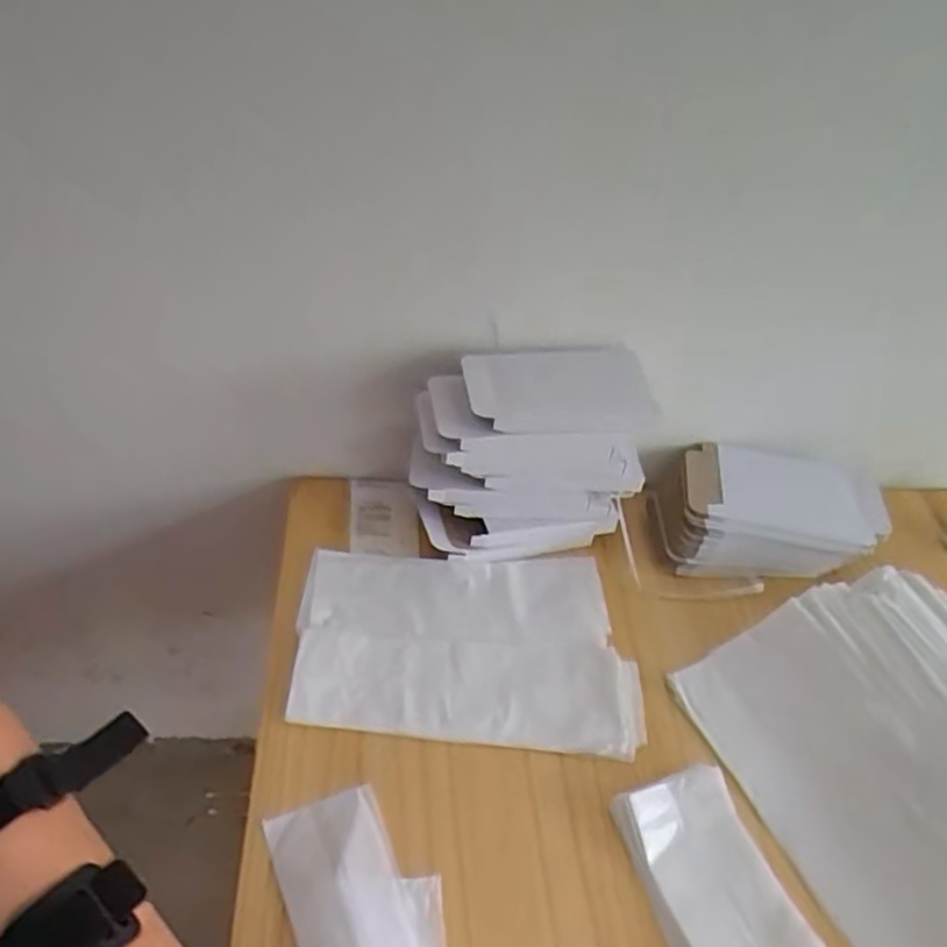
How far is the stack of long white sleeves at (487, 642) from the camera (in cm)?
61.4
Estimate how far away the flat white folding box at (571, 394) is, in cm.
64.2
